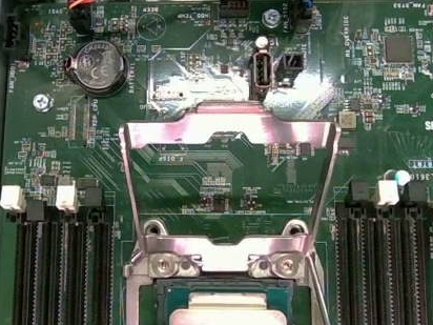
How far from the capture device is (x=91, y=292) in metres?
0.156

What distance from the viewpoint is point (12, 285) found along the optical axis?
15.7 centimetres

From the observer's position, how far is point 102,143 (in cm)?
16.7

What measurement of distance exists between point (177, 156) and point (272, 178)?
39 mm

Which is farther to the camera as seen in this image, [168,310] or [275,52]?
[275,52]

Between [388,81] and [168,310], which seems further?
[388,81]

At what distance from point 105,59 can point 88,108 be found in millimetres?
21

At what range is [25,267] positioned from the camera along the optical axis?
0.156 metres

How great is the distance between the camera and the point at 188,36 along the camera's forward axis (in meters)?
0.174

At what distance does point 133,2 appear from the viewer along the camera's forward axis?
0.176 metres

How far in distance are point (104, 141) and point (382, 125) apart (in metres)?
0.112

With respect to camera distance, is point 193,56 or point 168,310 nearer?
point 168,310

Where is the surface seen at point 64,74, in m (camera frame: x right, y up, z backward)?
(-0.063, 0.036, -0.169)

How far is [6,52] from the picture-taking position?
6.62 inches

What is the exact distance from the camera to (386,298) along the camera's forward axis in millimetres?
156

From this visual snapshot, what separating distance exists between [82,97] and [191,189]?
59 mm

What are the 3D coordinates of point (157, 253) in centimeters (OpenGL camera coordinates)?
(-2.3, -3.4, -15.6)
